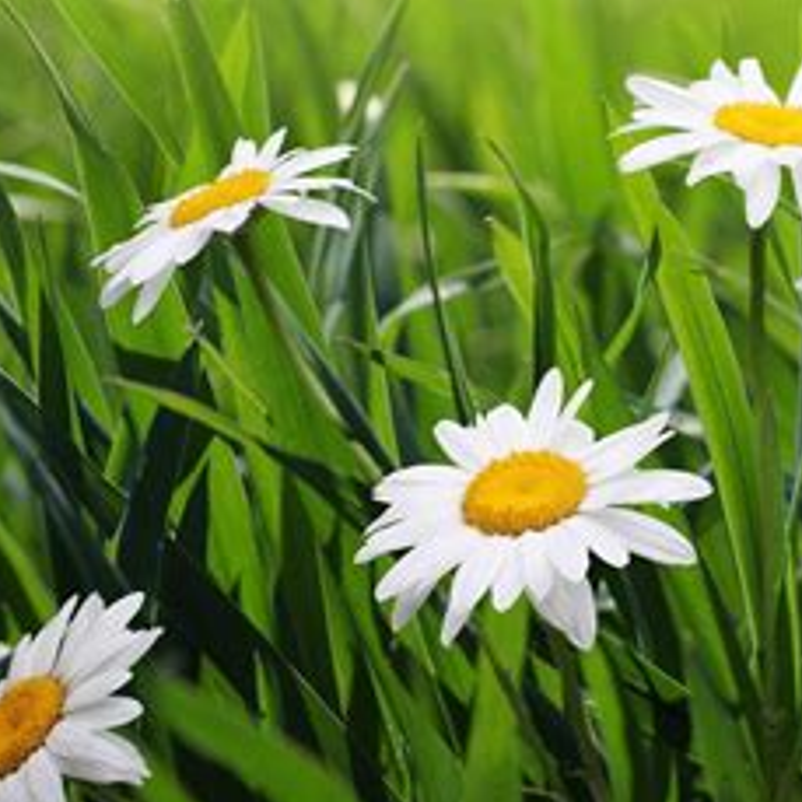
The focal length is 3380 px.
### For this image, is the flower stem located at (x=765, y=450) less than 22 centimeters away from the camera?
no

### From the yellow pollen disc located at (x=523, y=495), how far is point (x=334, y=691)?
approximately 10.1 centimeters

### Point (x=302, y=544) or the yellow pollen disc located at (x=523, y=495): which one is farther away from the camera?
point (x=302, y=544)

